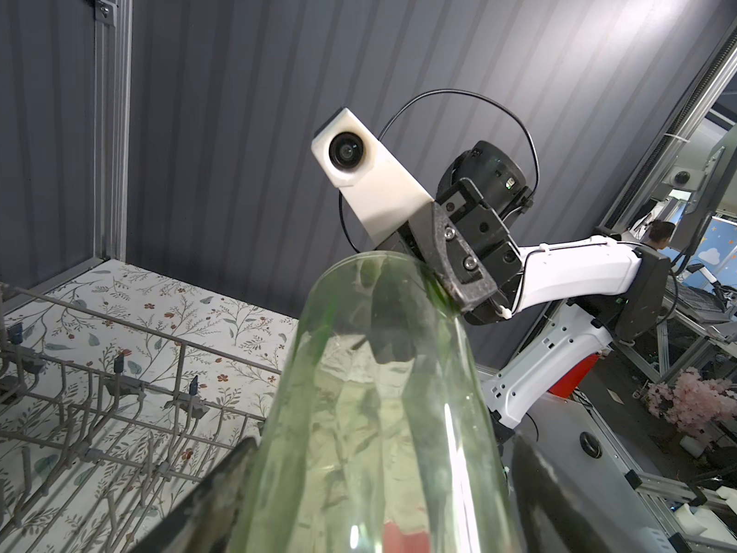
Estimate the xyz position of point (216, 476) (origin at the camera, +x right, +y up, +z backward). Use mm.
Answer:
(-37, -46, -78)

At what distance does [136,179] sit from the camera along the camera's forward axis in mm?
660

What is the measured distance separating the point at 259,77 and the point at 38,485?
60.9 cm

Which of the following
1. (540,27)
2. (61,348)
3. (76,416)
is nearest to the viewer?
(76,416)

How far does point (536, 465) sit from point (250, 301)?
2.530 feet

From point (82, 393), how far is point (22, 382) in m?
0.072

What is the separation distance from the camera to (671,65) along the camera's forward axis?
0.545 m

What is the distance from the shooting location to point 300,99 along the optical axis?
587mm

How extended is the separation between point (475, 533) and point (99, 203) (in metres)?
0.839

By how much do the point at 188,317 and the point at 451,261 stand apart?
59.8 cm

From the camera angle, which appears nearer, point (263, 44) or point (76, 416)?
point (76, 416)

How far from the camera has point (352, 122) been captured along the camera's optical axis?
0.589ft

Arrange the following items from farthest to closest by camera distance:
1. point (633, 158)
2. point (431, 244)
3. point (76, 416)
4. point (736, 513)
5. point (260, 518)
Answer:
point (736, 513), point (633, 158), point (76, 416), point (431, 244), point (260, 518)

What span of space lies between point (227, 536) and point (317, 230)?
25.33 inches

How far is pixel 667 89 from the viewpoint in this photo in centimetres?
56.1

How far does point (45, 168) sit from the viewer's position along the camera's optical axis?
53.2 centimetres

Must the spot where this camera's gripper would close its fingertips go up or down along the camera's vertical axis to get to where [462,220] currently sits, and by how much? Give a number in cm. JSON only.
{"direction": "up", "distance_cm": 8.6}

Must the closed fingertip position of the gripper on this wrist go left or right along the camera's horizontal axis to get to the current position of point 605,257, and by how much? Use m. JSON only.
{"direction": "right", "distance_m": 0.274}

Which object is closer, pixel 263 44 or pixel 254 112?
pixel 263 44

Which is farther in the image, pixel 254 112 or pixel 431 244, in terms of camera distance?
pixel 254 112

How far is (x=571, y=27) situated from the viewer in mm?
527

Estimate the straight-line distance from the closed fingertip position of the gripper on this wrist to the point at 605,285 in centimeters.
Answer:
38.5

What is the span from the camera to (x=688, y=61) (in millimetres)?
541

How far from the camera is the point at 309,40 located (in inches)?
21.59

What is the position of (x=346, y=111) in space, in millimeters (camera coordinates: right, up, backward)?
(-12, 88, -179)

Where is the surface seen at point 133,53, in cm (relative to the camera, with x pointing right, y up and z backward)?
(-41.0, 36.6, -56.9)

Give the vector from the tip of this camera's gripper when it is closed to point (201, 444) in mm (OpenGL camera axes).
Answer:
(-232, -164, -343)
